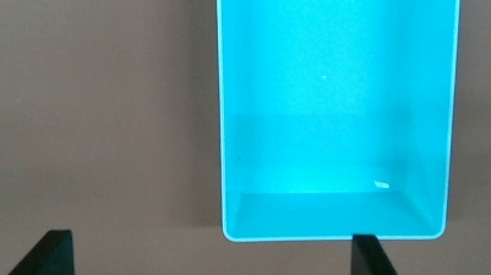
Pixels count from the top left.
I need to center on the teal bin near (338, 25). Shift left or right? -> Right, judging by the image.
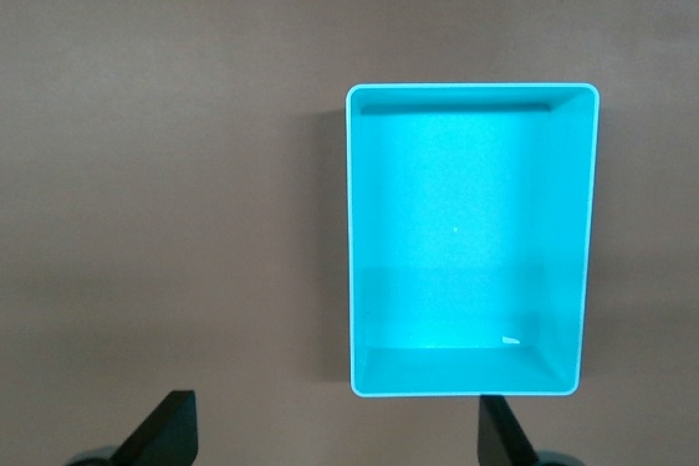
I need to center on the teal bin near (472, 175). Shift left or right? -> Right, judging by the image.
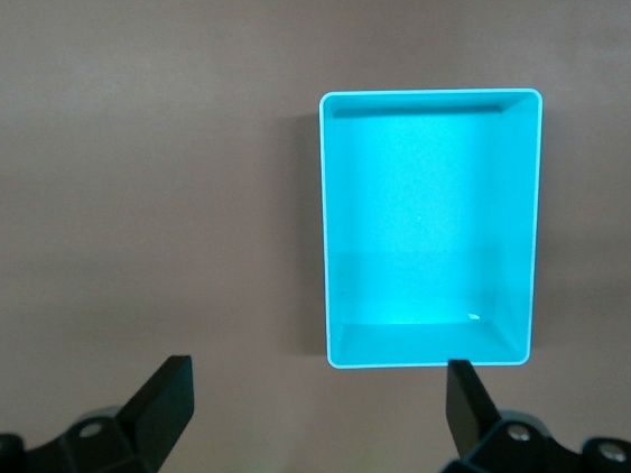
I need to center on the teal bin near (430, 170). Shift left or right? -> Right, judging by the image.
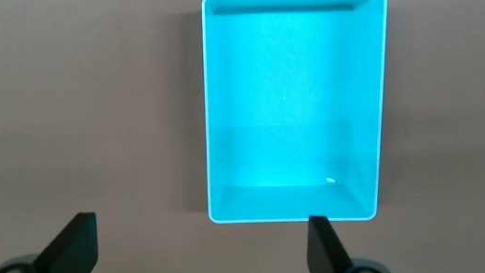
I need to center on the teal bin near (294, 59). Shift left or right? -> Right, judging by the image.
